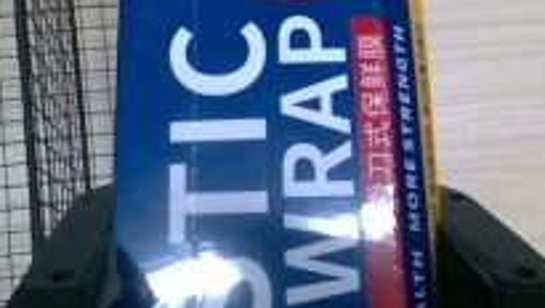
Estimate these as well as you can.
Query: Tell me how far into the scene point (325, 277) sits, measured from the camera. Round it. Don't use digits.
Result: eight centimetres
Query: Tell me how far into the scene point (349, 200) sits, measured from the camera. Round it. Don't use digits.
Result: nine centimetres
Query: I need the actual distance from point (349, 200) to the plastic wrap box at (275, 200), not the on-screen one. Round it. Don't use digits.
Result: one centimetre
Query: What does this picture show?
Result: A close-up of a mostly blue box of plastic wrap between two black gripper fingers, with black wire mesh on the left and a pale wood-grain surface behind.
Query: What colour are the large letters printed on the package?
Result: White
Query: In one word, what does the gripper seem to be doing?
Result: Grasping
Query: Where along the depth axis is the plastic wrap box at (275, 200), counting from the camera? Round it. Don't use digits.
Result: eight centimetres
